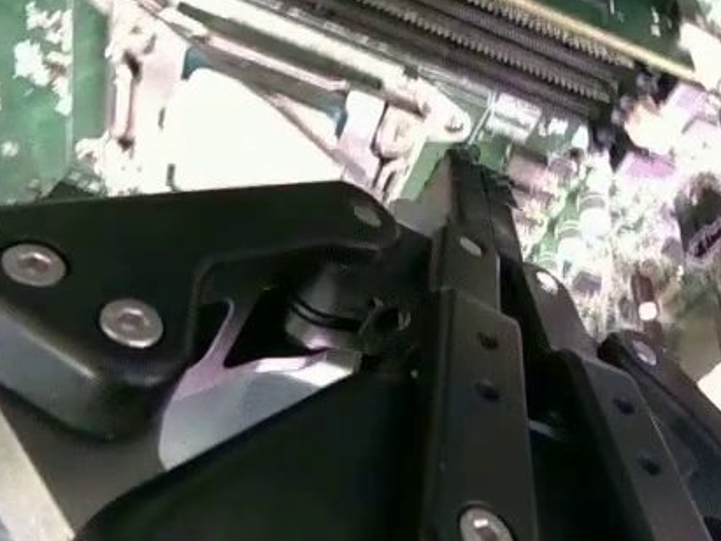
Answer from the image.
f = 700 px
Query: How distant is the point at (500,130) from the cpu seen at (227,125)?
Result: Around 7.1 centimeters.
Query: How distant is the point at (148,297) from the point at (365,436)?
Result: Around 2.8 centimeters.
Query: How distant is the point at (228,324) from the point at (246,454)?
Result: Around 3.1 centimeters.
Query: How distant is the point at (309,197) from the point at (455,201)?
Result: Around 4.2 centimeters.
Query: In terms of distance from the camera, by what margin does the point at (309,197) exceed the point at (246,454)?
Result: Around 4.0 centimeters.
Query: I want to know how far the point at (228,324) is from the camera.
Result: Around 9.8 centimeters.
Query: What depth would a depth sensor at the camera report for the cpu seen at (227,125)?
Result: Around 18.3 centimeters.
